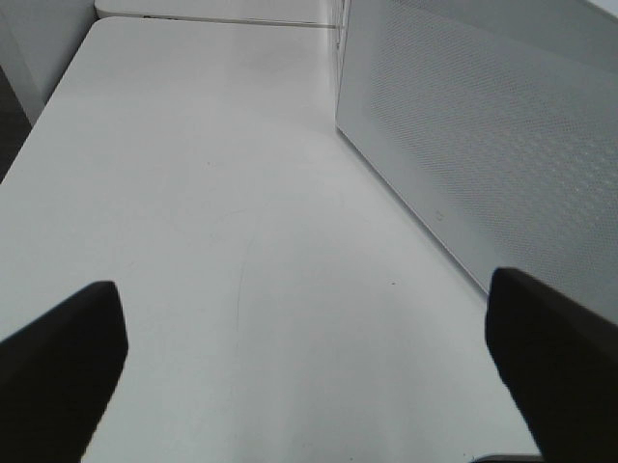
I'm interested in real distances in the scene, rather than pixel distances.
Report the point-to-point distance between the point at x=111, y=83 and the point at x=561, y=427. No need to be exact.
61 cm
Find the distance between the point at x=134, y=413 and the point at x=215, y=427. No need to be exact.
6 cm
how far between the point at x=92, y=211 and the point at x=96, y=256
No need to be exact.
5 cm
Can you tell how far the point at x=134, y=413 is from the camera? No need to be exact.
34 cm
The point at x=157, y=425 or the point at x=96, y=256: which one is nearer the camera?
The point at x=157, y=425
